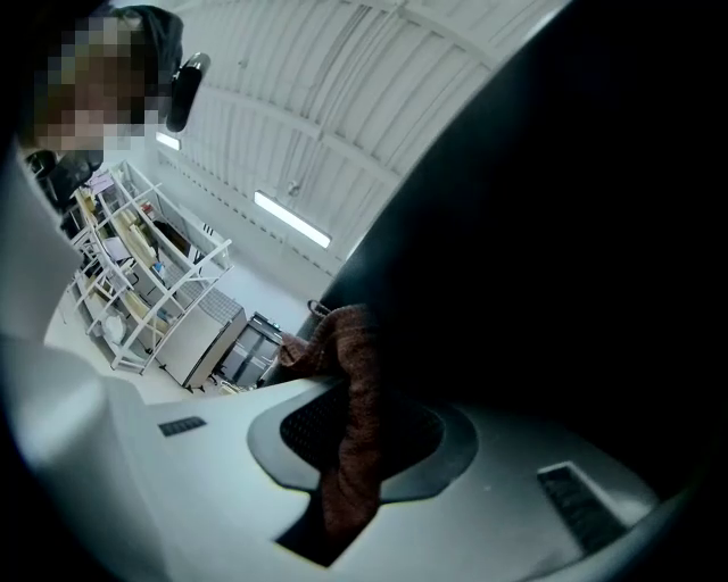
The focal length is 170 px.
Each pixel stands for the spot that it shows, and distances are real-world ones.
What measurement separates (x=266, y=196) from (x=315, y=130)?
94.1 cm

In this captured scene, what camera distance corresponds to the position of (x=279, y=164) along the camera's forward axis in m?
1.792

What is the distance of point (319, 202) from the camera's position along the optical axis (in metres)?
2.054

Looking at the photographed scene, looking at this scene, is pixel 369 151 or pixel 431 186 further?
pixel 369 151

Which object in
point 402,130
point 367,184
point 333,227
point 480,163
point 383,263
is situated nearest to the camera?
point 480,163

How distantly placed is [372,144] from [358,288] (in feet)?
6.262

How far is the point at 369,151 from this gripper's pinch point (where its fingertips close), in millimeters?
1958

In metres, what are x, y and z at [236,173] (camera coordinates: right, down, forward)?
(-2.022, -1.784, 2.024)

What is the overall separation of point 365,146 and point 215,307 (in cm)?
336.1

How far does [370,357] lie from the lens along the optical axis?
9.6cm

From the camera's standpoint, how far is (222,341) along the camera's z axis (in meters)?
2.500

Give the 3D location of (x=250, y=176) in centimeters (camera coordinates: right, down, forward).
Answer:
(-170.0, -164.3, 202.3)

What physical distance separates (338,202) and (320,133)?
0.813 m

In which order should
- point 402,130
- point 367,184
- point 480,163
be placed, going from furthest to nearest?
point 367,184
point 402,130
point 480,163

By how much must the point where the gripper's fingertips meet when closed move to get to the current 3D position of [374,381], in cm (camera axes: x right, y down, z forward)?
(1.3, 0.2, -1.4)

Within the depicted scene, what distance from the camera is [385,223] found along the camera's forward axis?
7.7cm

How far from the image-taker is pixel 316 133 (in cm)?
134.4

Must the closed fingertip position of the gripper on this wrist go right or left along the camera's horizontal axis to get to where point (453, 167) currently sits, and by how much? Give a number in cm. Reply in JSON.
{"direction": "right", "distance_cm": 3.9}

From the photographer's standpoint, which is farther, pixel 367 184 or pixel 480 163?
pixel 367 184

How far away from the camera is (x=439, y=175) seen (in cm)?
5.5

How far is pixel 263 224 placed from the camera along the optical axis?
8.574ft

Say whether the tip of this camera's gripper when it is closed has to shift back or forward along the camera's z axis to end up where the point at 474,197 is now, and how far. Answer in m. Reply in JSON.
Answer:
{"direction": "back", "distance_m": 0.055}

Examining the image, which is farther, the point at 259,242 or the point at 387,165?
the point at 259,242

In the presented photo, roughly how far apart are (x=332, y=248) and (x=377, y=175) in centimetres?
128.2

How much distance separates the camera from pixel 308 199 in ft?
6.757

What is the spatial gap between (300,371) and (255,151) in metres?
2.863

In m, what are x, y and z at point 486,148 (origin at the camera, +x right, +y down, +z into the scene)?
(0.041, -0.047, 0.042)
